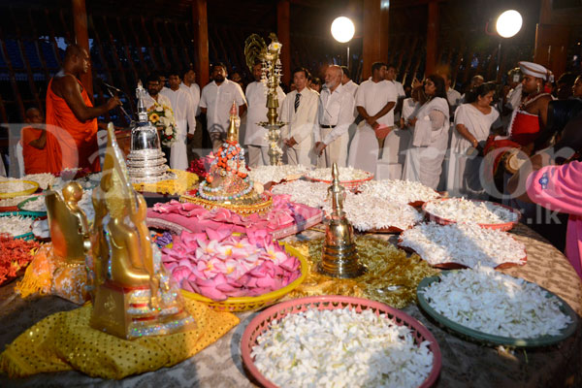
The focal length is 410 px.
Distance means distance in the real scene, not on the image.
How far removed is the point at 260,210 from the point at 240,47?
803 cm

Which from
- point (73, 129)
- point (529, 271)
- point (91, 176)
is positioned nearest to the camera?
point (529, 271)

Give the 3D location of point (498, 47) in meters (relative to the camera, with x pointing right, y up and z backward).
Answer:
(4.65, 3.30, -9.17)

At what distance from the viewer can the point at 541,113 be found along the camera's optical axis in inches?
151

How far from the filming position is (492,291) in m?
1.25

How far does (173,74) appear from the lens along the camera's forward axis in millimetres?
6855

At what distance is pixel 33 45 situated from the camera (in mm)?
7113

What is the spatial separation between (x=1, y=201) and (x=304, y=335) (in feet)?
7.24

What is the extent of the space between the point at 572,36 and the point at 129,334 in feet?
25.9

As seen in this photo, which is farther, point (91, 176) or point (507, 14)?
point (507, 14)

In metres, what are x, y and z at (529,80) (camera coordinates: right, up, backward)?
(2.61, 1.25, -4.47)

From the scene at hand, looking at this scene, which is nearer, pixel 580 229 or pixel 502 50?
pixel 580 229

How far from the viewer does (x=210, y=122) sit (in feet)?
22.4

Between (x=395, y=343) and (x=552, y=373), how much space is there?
1.31ft

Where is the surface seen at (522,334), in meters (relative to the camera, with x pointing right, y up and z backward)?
(0.62, -0.37, -1.09)

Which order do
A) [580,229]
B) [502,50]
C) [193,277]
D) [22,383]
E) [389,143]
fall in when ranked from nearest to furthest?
[22,383] → [193,277] → [580,229] → [389,143] → [502,50]

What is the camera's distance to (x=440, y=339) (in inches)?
45.6

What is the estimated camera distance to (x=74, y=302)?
4.44 feet

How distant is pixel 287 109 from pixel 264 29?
14.2 ft

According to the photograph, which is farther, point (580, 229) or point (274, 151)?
point (274, 151)

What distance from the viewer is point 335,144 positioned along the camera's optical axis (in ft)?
16.7

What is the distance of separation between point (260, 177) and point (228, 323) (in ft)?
6.70

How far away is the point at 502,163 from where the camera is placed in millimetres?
2242
